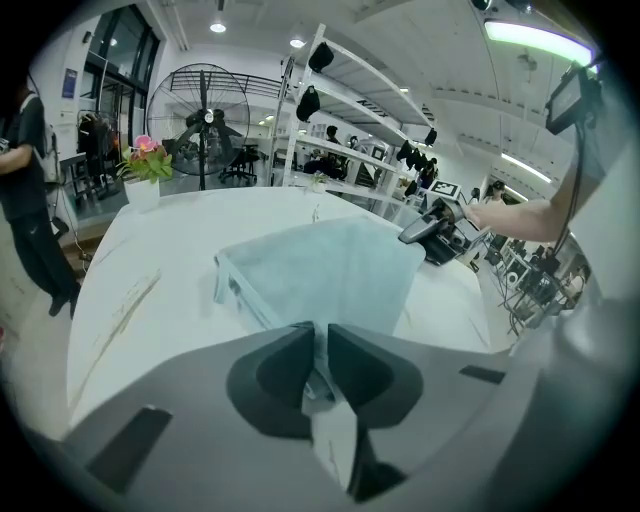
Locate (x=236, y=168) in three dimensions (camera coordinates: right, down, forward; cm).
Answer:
(-142.8, -145.0, 221.3)

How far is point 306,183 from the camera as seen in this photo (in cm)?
126.7

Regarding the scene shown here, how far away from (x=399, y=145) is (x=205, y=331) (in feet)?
8.933

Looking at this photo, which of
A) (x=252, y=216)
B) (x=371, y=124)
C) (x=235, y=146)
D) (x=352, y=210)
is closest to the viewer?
(x=252, y=216)

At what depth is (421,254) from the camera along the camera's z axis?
25.8cm

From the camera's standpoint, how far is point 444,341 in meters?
0.139

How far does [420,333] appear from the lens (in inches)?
5.73

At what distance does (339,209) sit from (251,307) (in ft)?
1.315

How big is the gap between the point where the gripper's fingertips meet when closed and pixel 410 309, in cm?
13.2

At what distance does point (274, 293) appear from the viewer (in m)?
0.138

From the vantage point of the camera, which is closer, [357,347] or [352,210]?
[357,347]

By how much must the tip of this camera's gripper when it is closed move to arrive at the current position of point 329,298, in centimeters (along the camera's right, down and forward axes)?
(0.2, -0.8, 3.5)

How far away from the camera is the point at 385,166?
1.546 metres

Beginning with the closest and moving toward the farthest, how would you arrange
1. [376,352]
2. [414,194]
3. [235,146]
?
[376,352] → [235,146] → [414,194]

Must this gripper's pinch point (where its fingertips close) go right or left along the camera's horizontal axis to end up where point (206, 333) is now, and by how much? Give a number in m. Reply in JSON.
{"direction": "left", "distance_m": 0.102}

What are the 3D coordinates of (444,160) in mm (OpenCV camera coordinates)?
(4075, -3005, 3615)

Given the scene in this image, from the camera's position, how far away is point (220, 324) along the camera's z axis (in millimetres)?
110

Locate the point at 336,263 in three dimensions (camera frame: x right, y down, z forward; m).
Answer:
(0.022, 0.014, 0.192)

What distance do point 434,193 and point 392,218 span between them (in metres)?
1.500

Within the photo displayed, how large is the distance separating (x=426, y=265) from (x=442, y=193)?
156 millimetres

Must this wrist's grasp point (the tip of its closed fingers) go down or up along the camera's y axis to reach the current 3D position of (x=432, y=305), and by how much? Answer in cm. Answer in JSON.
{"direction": "down", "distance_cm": 2.6}

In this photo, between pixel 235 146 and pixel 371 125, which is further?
pixel 371 125

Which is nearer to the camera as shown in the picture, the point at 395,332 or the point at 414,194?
the point at 395,332

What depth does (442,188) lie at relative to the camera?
25.6cm

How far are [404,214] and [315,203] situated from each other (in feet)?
4.690

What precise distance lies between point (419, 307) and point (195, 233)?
1.162ft

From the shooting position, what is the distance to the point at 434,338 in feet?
0.464
